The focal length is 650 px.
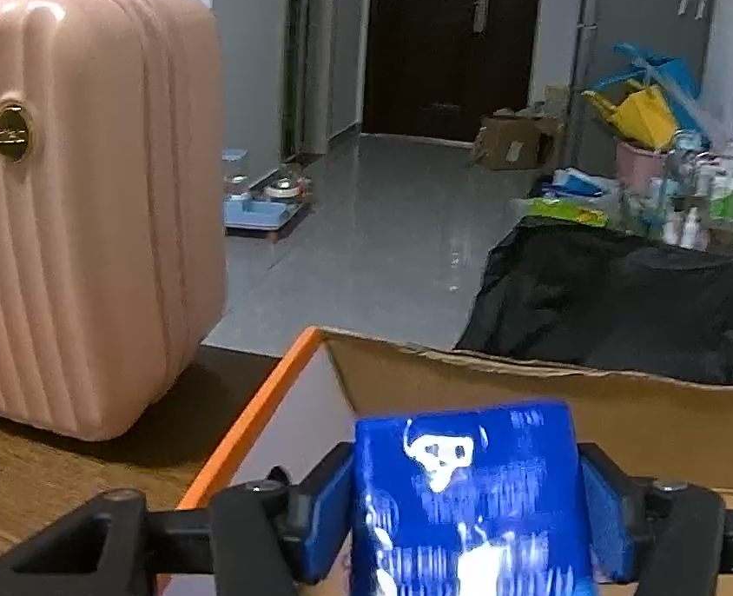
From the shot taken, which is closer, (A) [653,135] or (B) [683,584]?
(B) [683,584]

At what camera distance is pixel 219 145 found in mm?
380

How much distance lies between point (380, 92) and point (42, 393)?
4.564 metres

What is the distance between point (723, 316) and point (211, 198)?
875mm

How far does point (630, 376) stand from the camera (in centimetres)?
30.2

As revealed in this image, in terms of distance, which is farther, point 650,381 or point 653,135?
point 653,135

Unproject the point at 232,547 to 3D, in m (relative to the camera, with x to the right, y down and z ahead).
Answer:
(-0.020, 0.035, 0.086)

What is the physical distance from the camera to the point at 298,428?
295 mm

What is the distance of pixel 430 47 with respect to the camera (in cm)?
437.9

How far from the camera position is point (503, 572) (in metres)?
0.120

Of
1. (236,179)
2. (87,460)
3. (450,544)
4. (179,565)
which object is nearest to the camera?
(179,565)

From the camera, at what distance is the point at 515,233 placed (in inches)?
41.10

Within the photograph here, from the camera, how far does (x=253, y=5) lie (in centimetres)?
274.4

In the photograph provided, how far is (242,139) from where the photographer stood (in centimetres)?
297.5

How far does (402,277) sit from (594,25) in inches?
52.89

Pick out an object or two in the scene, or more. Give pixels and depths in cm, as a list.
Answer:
- pink ribbed case (4, 220): 27.8 cm
- open cardboard box (610, 401): 30.9 cm
- blue tissue pack (472, 514): 12.9 cm

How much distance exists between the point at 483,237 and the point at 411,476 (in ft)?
9.189

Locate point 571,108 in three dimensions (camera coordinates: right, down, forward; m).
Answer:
(0.903, -0.859, 2.730)
